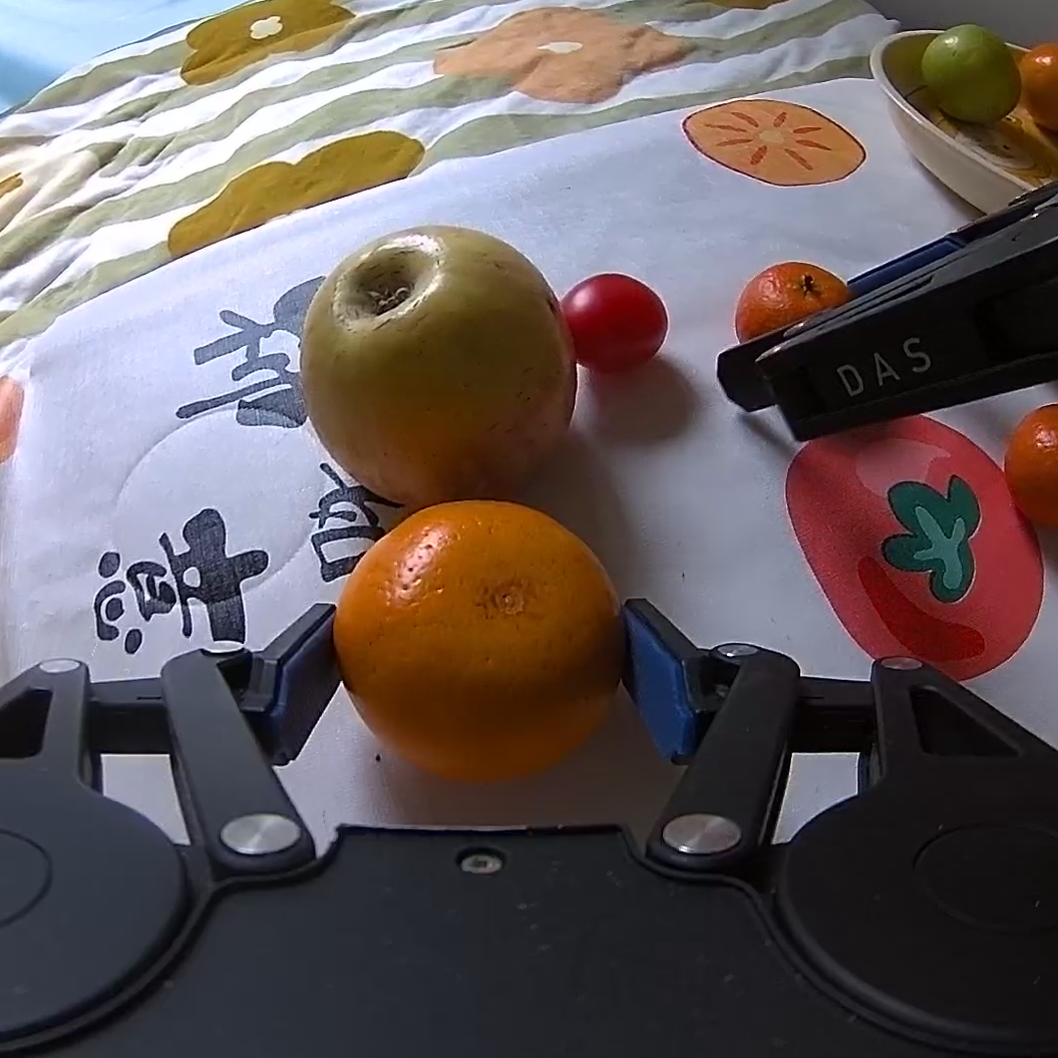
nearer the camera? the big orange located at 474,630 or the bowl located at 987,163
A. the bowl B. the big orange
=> B
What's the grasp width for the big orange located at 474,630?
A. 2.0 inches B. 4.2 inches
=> A
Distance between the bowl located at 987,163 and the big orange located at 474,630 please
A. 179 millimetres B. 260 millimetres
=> B
